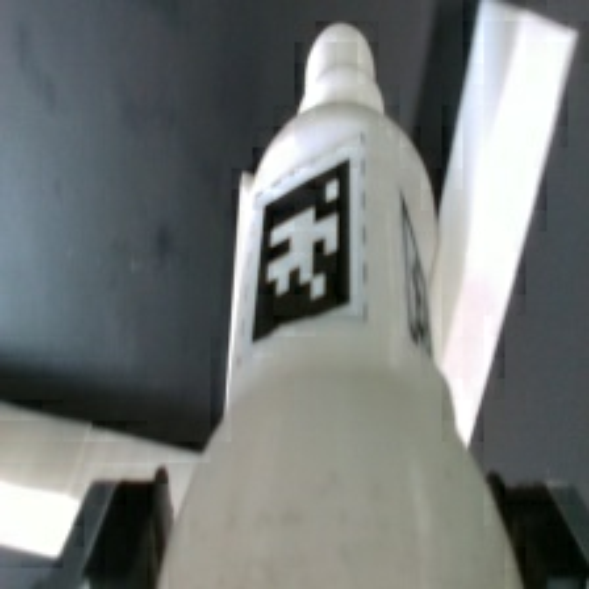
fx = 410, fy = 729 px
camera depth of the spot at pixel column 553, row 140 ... 7.4 inches
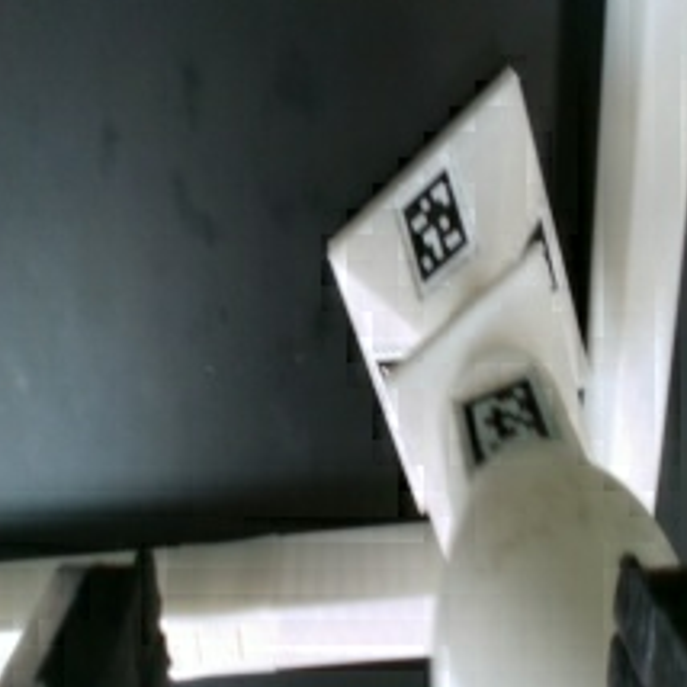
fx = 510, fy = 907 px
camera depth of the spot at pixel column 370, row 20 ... 7.9 inches
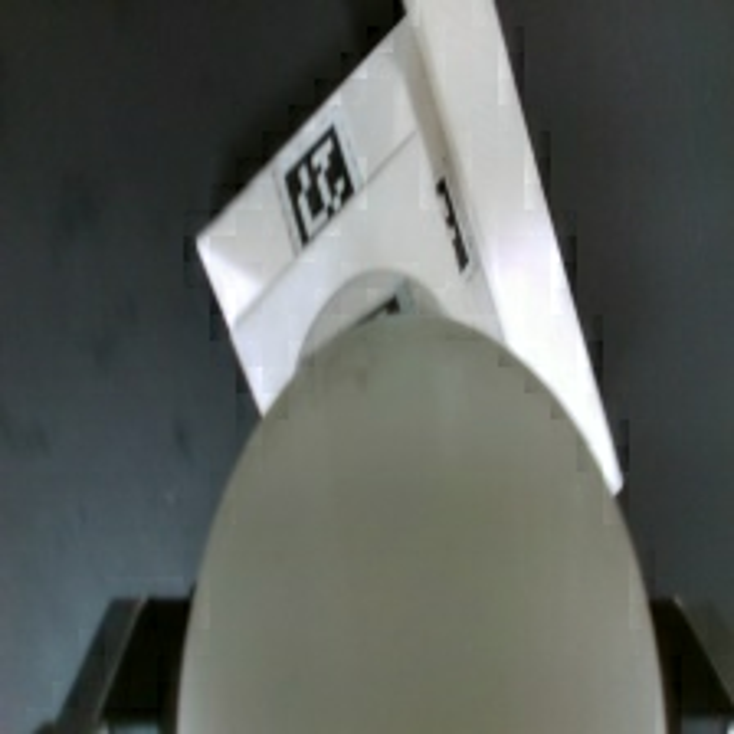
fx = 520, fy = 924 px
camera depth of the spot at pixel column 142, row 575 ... 8.4 inches
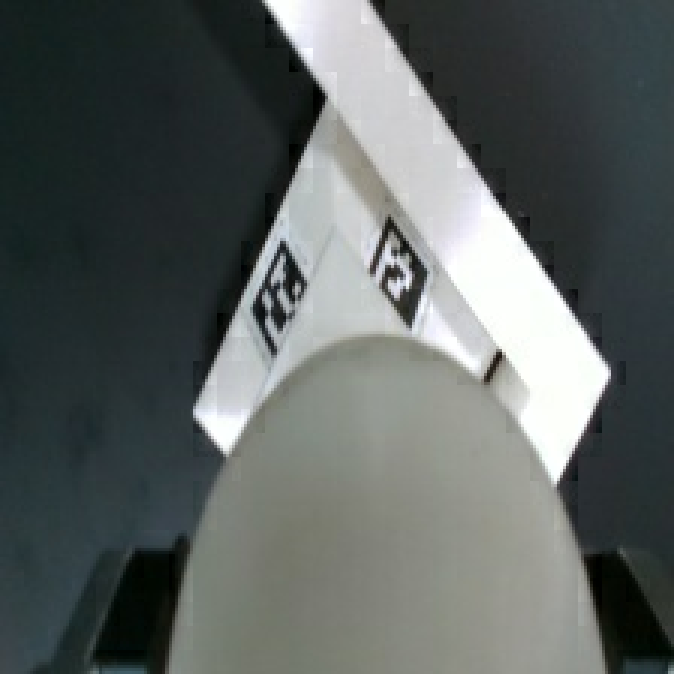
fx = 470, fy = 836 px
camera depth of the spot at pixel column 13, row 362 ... 7.6 inches
